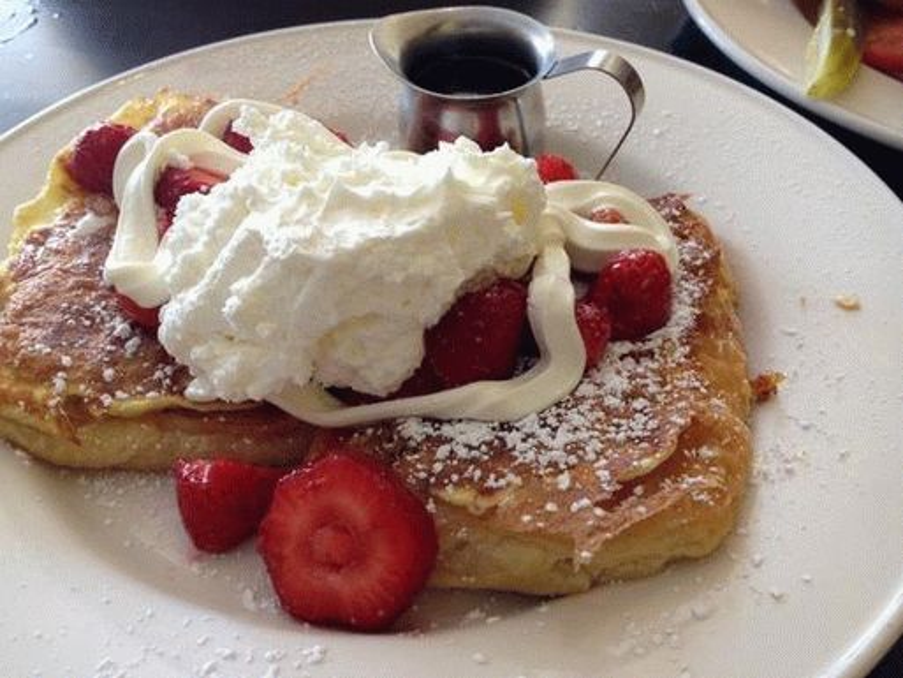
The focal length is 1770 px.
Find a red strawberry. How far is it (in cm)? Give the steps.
Pixel: (347, 543)
Opposite edges: (296, 471), (396, 617)
Span in the image = √((396 − 296)² + (617 − 471)²) = 177 px
Physical span ≈ 4.1 cm
Distance from the camera = focal length × physical span ÷ span in the image = 1770 × 4.1 ÷ 177 = 41.0 cm
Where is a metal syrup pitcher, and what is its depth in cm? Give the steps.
Pixel: (483, 74)
Opposite edges: (374, 50), (641, 95)
Span in the image = √((641 − 374)² + (95 − 50)²) = 271 px
Physical span ≈ 7.8 cm
Distance from the camera = focal length × physical span ÷ span in the image = 1770 × 7.8 ÷ 271 = 50.9 cm
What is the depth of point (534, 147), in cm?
51.4
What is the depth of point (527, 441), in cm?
42.5
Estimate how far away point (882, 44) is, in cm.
55.6
